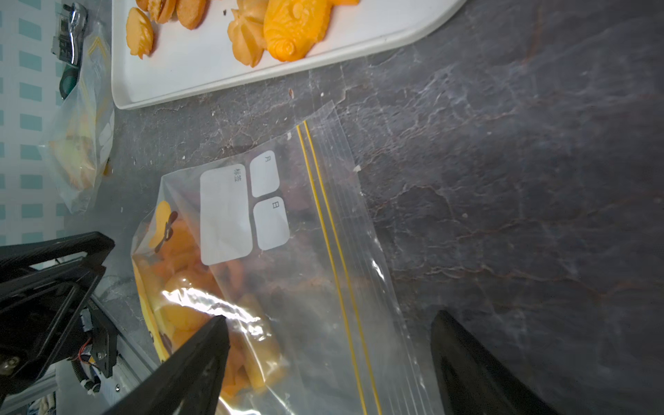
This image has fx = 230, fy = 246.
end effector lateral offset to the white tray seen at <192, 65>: left by 0.12 metres
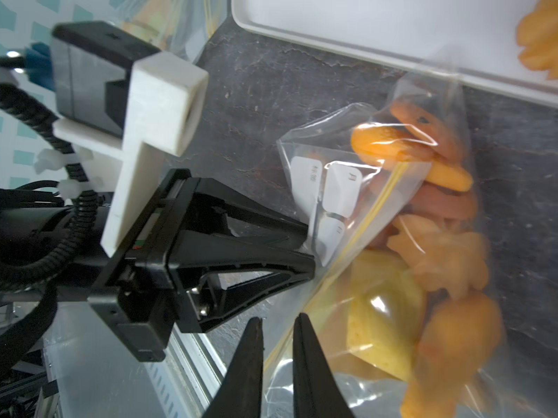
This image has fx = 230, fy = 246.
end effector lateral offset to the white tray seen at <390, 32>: right by 0.07 metres
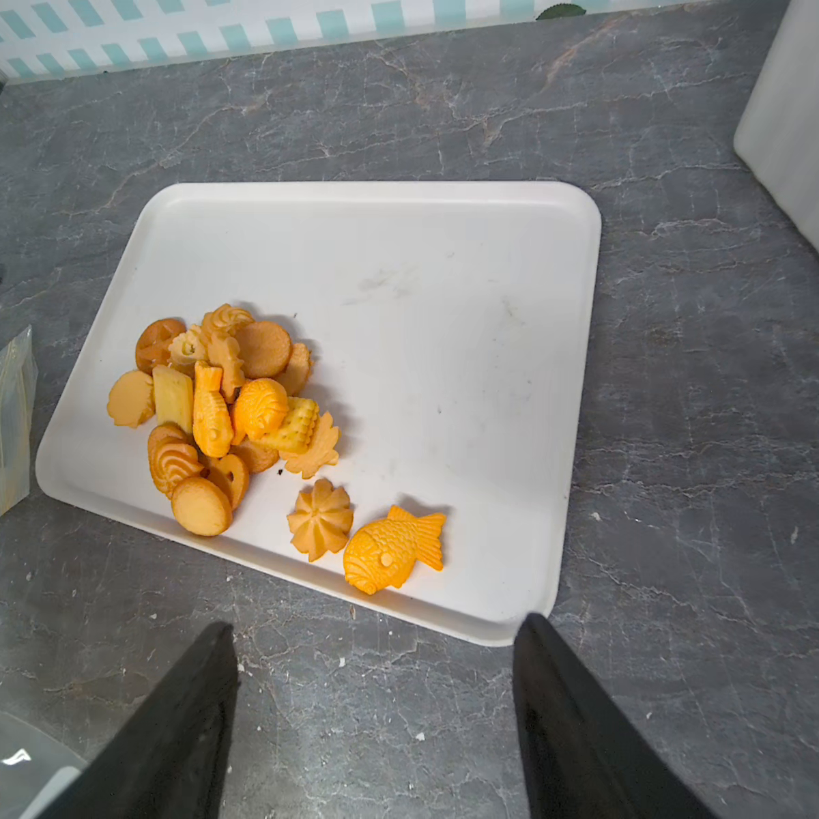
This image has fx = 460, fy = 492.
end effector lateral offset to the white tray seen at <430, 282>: right by 0.04 metres
